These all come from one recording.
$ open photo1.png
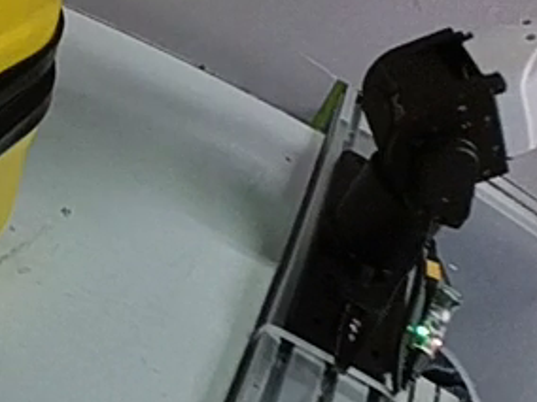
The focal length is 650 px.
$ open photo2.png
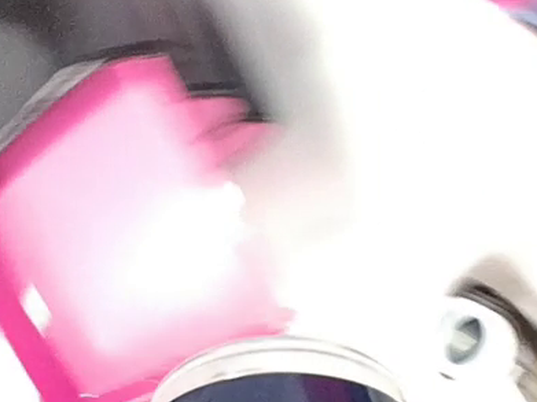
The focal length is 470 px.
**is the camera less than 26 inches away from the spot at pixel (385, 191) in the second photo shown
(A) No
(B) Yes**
(B)

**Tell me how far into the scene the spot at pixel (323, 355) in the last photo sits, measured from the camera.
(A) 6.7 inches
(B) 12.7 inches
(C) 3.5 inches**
(C)

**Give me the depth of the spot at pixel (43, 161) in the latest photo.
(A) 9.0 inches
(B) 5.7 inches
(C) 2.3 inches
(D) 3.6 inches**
(A)

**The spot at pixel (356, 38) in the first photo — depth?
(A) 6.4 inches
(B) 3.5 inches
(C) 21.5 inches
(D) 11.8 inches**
(C)

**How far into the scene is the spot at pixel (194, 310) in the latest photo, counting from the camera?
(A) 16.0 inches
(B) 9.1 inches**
(B)

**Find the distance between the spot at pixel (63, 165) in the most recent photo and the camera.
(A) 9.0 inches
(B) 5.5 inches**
(A)

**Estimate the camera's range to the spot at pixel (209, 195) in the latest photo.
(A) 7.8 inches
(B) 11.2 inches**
(A)

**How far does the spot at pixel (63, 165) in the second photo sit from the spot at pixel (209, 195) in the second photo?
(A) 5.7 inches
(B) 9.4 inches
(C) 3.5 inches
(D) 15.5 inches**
(C)

